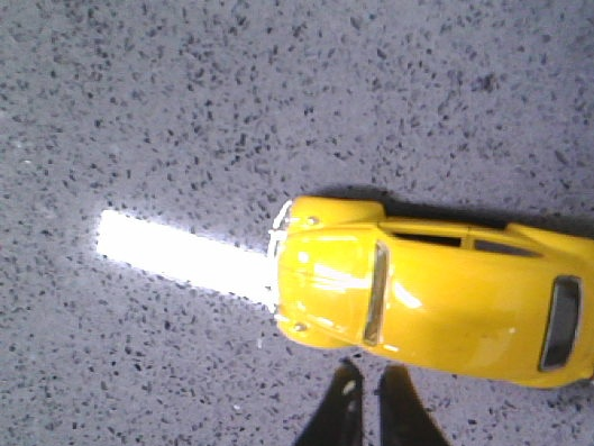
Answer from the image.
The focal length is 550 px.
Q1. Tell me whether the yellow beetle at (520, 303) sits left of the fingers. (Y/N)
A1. N

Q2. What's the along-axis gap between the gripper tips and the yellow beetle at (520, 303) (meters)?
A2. 0.033

